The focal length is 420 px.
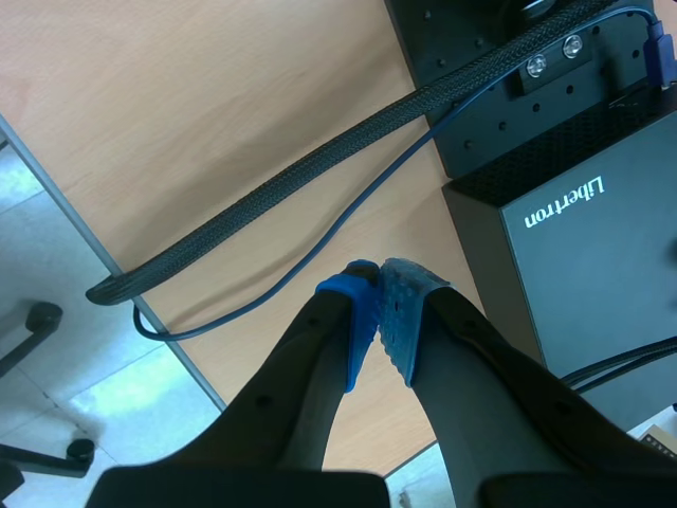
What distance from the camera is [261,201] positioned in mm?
265

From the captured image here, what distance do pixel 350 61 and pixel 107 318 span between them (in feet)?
3.17

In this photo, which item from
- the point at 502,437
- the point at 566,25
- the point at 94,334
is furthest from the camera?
the point at 94,334

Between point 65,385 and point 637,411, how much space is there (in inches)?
46.07

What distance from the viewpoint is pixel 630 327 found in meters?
0.31

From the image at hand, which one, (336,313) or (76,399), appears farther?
(76,399)

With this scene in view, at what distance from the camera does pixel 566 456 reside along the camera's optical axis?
57 mm

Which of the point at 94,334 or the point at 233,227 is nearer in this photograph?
the point at 233,227

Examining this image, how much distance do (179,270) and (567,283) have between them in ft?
0.85

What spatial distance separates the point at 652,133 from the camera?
26.0cm

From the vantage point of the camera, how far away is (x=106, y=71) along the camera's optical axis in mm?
235

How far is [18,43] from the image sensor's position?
22.0 centimetres

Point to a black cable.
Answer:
[287,179]

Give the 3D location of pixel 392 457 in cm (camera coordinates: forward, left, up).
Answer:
(39.9, -4.9, -18.9)

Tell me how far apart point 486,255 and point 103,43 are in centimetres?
27.5

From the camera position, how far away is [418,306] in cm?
10.4

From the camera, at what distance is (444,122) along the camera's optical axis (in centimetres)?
29.3

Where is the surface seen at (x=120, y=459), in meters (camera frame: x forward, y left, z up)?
(1.126, 0.607, -0.542)
